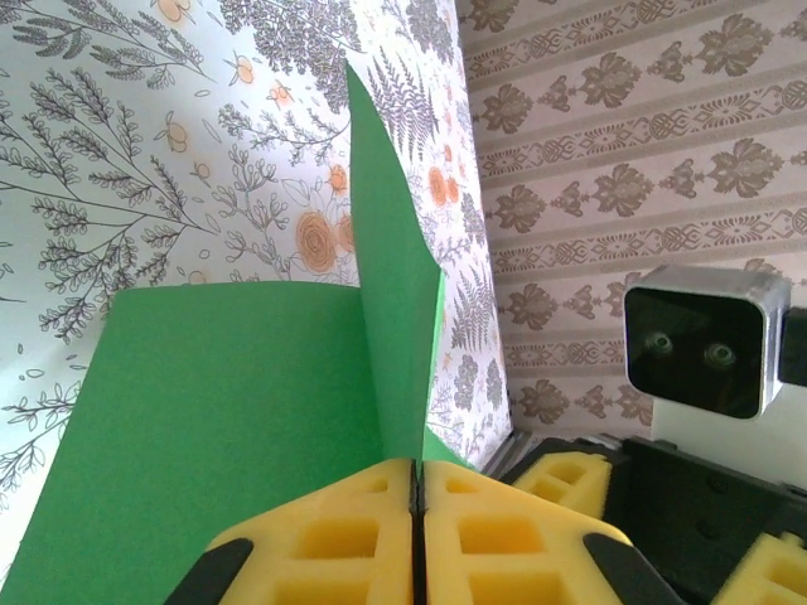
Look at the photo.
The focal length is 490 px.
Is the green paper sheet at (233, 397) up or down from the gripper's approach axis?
down
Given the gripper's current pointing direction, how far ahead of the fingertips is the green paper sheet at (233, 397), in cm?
6 centimetres
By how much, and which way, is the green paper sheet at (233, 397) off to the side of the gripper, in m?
left by 0.06 metres
